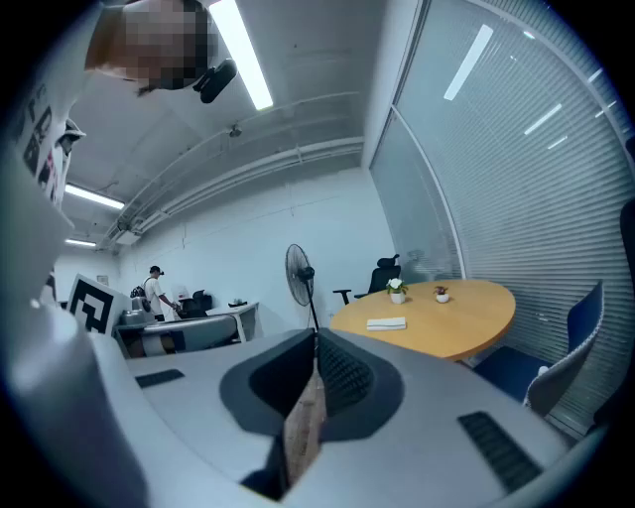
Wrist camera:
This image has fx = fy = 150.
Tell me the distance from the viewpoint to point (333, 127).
about 7.4 ft
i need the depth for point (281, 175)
about 8.3 ft
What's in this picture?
A wide-angle shot from a gripper shows an office room with a yellowish wood table holding small potted plants, some chairs, a fan against a white wall, and a person in a cap standing in the background.
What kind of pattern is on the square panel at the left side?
Black and white blocky marker pattern
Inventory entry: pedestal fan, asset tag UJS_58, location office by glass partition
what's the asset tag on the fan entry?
UJS_58
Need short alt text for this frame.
Fisheye view past gripper jaws of an office with a round-edged wooden table, chairs and a fan.
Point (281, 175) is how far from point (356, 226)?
about 5.5 ft
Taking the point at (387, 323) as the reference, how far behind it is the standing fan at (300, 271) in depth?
about 4.2 ft
